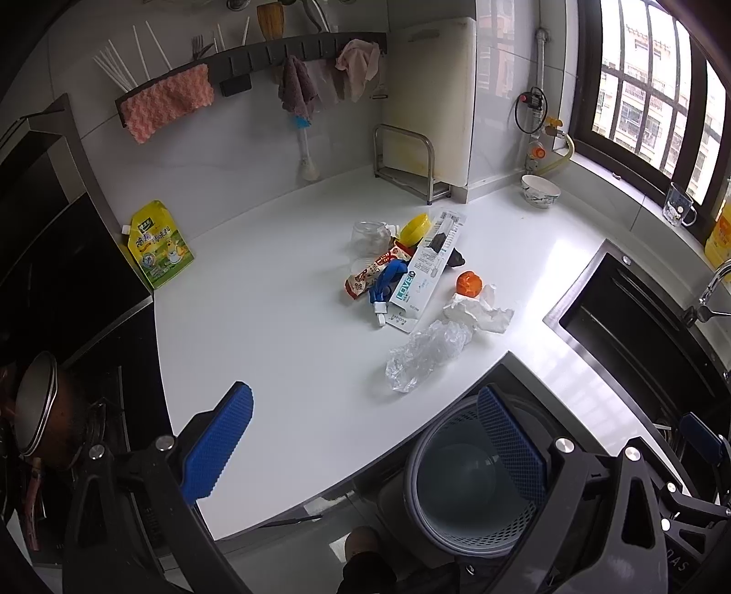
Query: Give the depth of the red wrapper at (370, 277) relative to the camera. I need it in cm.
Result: The camera is 42.8 cm from the red wrapper at (370, 277).
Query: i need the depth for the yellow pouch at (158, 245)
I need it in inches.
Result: The yellow pouch at (158, 245) sits about 19.1 in away.
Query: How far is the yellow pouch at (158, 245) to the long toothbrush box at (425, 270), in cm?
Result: It's about 56.2 cm.
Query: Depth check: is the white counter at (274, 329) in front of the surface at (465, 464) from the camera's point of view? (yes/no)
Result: yes
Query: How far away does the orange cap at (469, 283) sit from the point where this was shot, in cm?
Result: Around 42.0 cm.
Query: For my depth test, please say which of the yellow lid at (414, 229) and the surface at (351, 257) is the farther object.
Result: It would be the surface at (351, 257).
